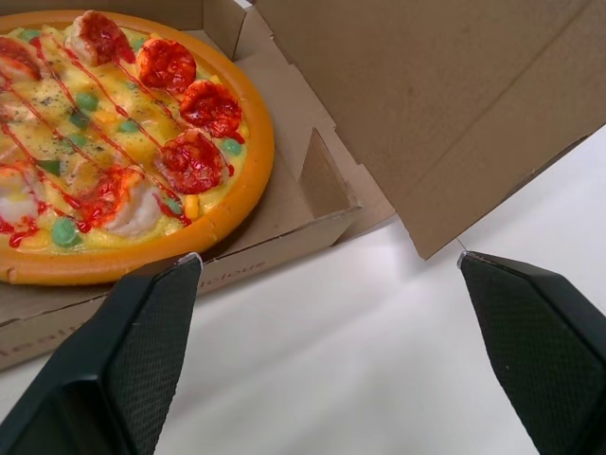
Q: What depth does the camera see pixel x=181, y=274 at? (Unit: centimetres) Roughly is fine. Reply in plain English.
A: In this image, the depth of pixel x=181, y=274 is roughly 8 cm.
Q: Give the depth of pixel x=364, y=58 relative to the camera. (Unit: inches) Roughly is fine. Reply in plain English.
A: Looking through the camera, pixel x=364, y=58 is about 7 in away.
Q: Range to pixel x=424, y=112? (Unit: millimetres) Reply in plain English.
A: From the lens, pixel x=424, y=112 is about 163 mm away.
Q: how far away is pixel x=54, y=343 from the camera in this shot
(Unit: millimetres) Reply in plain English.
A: From the lens, pixel x=54, y=343 is about 128 mm away.
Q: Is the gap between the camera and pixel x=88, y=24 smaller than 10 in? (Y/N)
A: Y
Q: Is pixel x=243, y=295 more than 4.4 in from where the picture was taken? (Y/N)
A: Y
